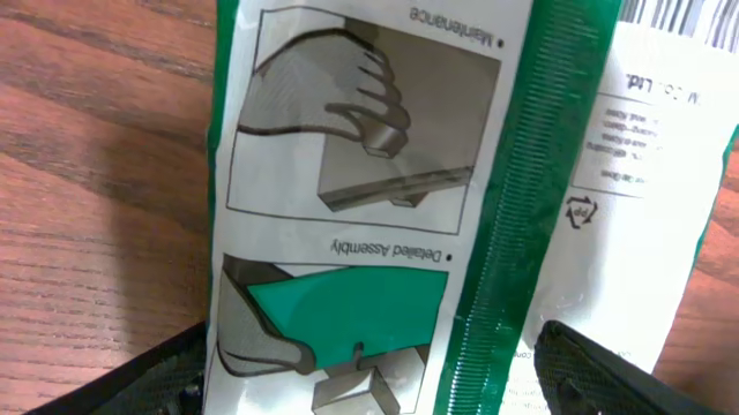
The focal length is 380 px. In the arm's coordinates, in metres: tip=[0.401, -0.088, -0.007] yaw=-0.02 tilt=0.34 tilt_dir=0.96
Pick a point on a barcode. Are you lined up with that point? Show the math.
Barcode: pixel (699, 19)
Going straight down, the gripper lands at: (368, 340)
Offset right in the image ~ 0.081 m
Offset up in the image ~ 0.082 m
Image right, in the arm's axes = (cos(yaw), sin(yaw)) = (cos(-0.02), sin(-0.02)) = (1.000, -0.020)
Image up, in the arm's axes = (-sin(yaw), cos(yaw)) = (0.020, 1.000)
Move = offset right * image right + offset up * image up = 0.081 * (1.000, -0.020) + 0.082 * (0.020, 1.000) = (0.083, 0.080) m
New position = tip + move = (0.401, -0.088) + (0.083, 0.080) = (0.484, -0.008) m
Length of the move = sqrt(0.083**2 + 0.080**2) = 0.115 m
Lined up (within 0.02 m)? 0.115 >= 0.02, so no
